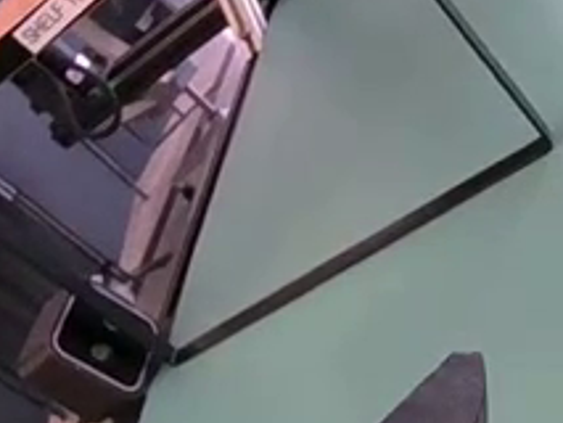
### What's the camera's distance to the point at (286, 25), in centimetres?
67.3 cm.

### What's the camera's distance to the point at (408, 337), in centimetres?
29.2 cm.

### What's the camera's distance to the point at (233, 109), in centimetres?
61.8 cm.

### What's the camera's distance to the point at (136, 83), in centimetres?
82.5 cm.

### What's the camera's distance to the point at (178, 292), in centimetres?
47.8 cm.

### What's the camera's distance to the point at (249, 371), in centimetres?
35.9 cm.

